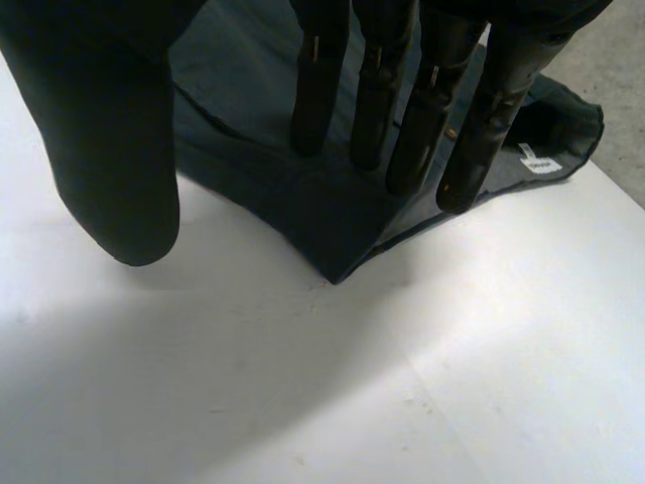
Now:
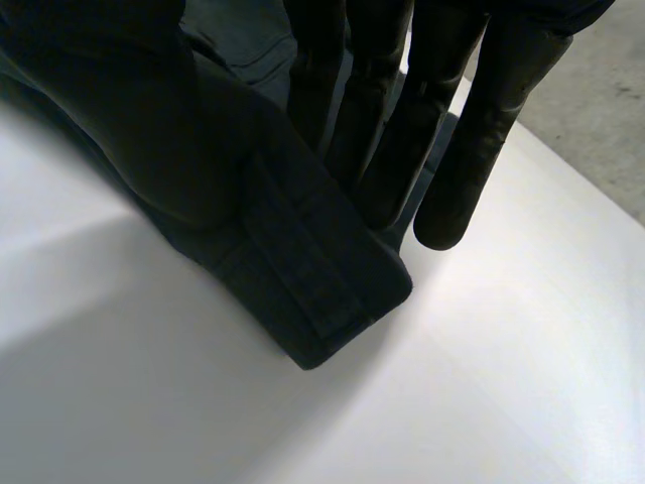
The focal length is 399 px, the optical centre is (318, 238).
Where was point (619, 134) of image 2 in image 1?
out of view
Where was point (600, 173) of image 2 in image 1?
out of view
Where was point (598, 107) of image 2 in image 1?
out of view
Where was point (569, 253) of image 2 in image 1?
out of view
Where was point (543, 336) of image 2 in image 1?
out of view
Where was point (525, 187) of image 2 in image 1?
out of view
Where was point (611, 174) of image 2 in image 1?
out of view
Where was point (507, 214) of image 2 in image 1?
out of view
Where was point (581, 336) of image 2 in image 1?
out of view
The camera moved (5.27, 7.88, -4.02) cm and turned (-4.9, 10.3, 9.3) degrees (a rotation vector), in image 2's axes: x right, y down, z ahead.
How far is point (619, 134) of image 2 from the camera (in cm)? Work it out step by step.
Match in image 1: out of view, so can't triangulate
Estimated depth ≈ 53.3 cm
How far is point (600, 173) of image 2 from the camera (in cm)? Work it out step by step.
Match in image 1: out of view, so can't triangulate
Estimated depth ≈ 56.0 cm
